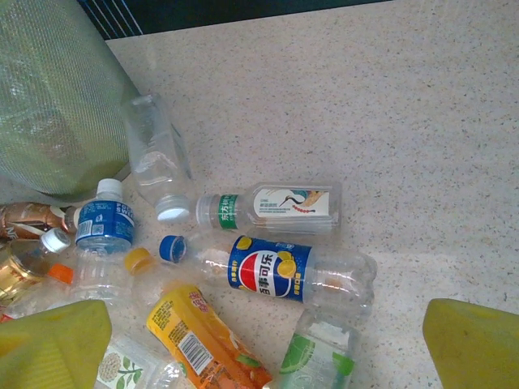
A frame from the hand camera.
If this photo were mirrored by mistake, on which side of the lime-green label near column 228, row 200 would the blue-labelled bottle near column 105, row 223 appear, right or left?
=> right
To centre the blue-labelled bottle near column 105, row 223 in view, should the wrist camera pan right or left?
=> left
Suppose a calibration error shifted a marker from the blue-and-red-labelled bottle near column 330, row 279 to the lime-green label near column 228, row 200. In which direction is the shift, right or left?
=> left
